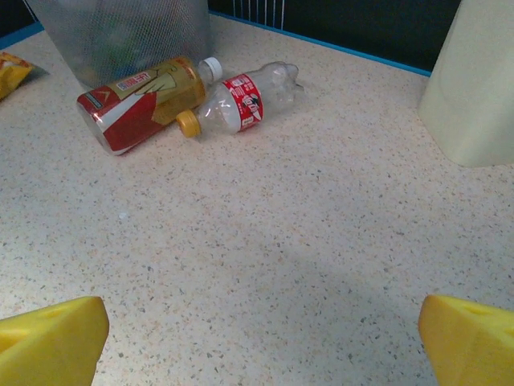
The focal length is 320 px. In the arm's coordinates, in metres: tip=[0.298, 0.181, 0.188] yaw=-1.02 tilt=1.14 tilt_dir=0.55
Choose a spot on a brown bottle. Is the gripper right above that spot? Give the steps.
Brown bottle: at (144, 100)
Spot straight below the gripper: below the picture
Offset right in the picture: about -0.132 m
Offset up in the picture: about 0.277 m
Picture right, in the arm's axes = (cos(yaw), sin(yaw)) = (cos(-1.02), sin(-1.02)) = (0.523, -0.852)
Picture up, in the arm's axes = (-sin(yaw), cos(yaw)) = (0.852, 0.523)
Move = offset right * picture right + offset up * picture up = -0.132 * (0.523, -0.852) + 0.277 * (0.852, 0.523) = (0.167, 0.257) m
Goal = tip + move = (0.298, 0.181) + (0.167, 0.257) = (0.465, 0.438) m
Length of the move = sqrt(0.167^2 + 0.257^2) = 0.306 m
Lined up (within 0.02 m)? 0.306 >= 0.02, so no
